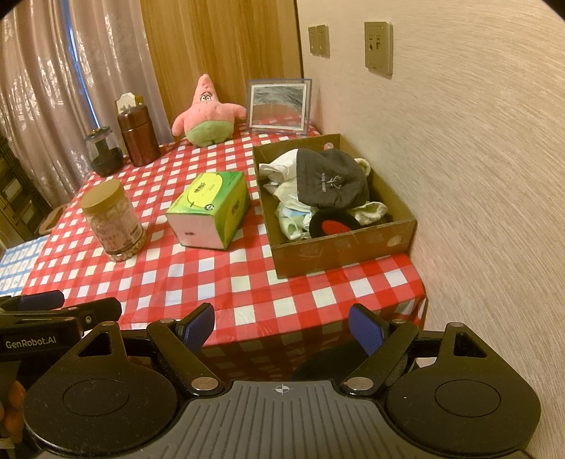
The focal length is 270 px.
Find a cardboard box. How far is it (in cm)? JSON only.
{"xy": [204, 217], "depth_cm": 37.9}
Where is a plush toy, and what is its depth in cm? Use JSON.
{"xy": [207, 123], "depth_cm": 70.1}
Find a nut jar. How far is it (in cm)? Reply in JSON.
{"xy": [108, 211], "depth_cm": 38.5}
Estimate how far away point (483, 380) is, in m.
0.047
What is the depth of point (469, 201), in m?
0.220
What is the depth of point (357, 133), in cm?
48.5
